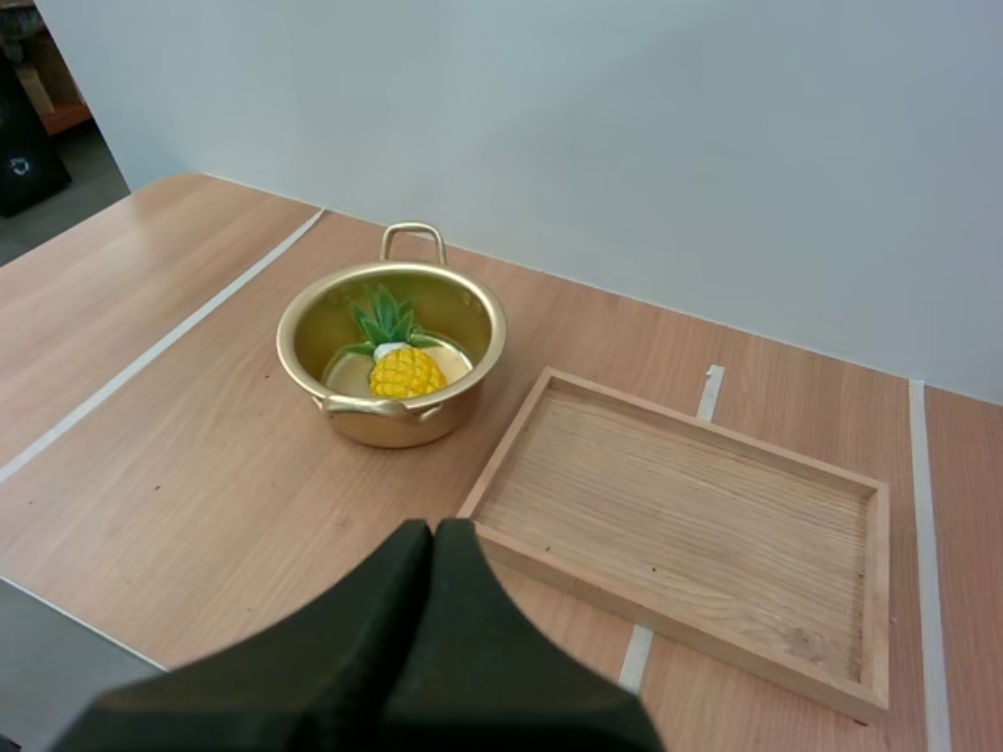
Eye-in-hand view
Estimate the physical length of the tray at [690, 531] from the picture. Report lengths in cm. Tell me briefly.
Physically, the tray at [690, 531] is about 26.0 cm in length.

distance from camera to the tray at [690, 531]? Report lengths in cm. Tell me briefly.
From where the picture was taken, the tray at [690, 531] is about 40.5 cm away.

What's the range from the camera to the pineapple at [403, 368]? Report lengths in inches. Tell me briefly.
The z-distance from the camera to the pineapple at [403, 368] is 17.0 in.

